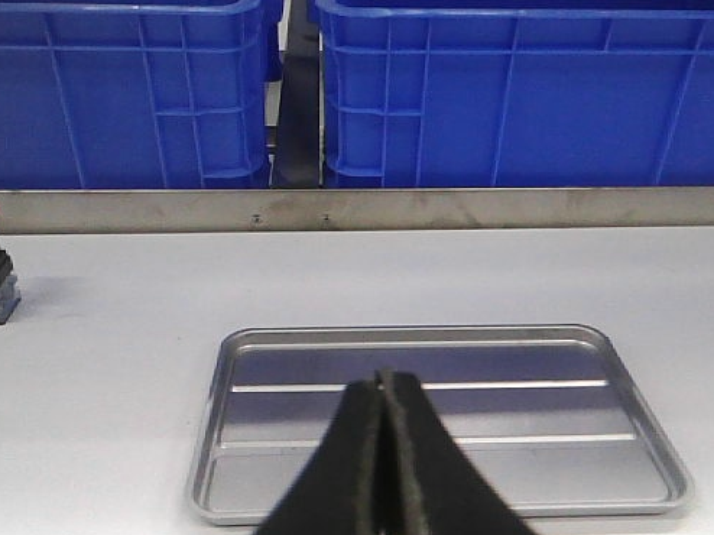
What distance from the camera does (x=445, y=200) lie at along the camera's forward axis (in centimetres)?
58.2

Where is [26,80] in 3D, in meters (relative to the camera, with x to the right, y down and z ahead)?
(-0.239, -0.136, 0.518)

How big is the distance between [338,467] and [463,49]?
1.545ft

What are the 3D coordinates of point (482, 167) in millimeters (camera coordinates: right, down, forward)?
(102, -82, 578)

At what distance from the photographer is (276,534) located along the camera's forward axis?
0.074m

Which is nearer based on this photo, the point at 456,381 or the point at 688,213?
the point at 456,381

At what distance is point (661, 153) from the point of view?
573mm

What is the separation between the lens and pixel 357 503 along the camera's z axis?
3.10 inches

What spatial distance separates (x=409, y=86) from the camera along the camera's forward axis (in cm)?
53.0

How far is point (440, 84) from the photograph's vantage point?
0.531 metres

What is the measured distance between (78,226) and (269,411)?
28.1cm

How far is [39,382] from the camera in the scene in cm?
41.7

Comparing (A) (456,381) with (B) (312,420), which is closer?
(B) (312,420)

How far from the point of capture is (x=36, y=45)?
1.643 feet

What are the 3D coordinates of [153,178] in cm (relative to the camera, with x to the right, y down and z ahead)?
(-16.3, -7.1, 57.3)

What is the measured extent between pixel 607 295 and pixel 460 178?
6.05 inches

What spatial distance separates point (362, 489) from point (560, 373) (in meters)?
0.363

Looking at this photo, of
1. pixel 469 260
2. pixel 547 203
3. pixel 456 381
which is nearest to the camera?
pixel 456 381

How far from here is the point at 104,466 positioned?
360mm

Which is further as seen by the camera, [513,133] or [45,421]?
[513,133]

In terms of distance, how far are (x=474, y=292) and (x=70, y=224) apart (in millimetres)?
328

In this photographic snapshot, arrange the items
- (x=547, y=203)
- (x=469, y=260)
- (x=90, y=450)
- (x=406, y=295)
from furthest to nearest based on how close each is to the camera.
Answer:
(x=547, y=203), (x=469, y=260), (x=406, y=295), (x=90, y=450)

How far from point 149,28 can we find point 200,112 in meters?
0.070
